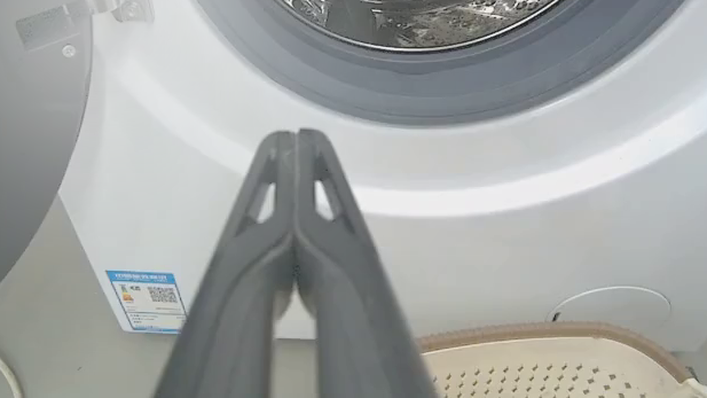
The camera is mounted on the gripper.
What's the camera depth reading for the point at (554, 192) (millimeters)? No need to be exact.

453 millimetres

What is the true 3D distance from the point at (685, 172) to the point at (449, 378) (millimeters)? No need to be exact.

253 millimetres

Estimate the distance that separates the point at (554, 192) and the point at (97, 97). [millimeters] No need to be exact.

355 millimetres

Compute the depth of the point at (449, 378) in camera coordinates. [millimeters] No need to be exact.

516 millimetres

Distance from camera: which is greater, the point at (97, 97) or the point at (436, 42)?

the point at (436, 42)

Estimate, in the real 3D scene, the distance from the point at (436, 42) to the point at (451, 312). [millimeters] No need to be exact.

260 millimetres

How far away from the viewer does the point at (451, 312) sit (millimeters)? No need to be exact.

571 millimetres

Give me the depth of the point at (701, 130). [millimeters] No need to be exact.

403 millimetres

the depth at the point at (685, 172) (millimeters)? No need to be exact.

431 millimetres

